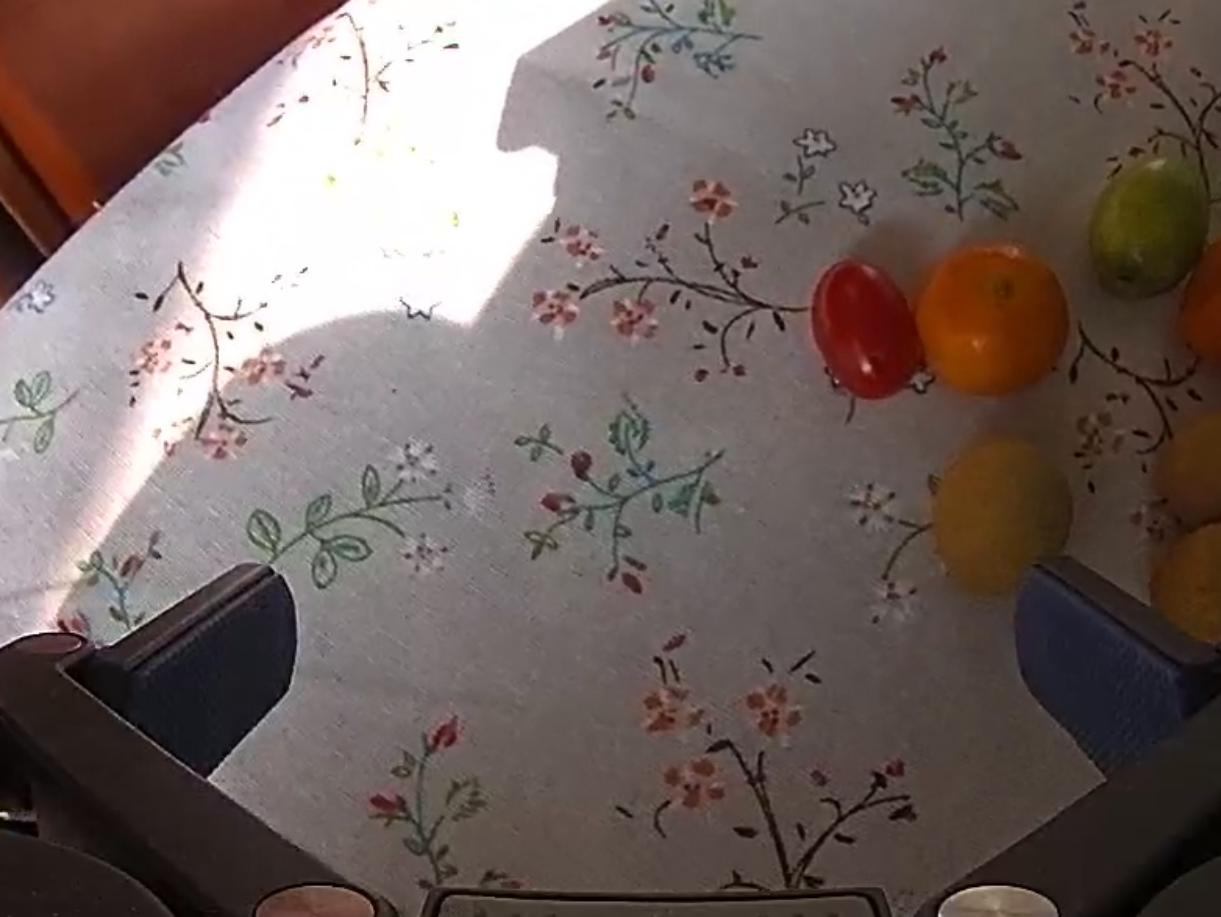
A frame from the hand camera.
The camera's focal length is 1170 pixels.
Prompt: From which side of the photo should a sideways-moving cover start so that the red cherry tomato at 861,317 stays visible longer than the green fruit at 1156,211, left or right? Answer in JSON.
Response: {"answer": "right"}

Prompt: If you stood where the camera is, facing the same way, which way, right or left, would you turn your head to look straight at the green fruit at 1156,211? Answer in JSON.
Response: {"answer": "right"}

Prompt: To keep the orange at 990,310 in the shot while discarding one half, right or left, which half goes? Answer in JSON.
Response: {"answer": "left"}

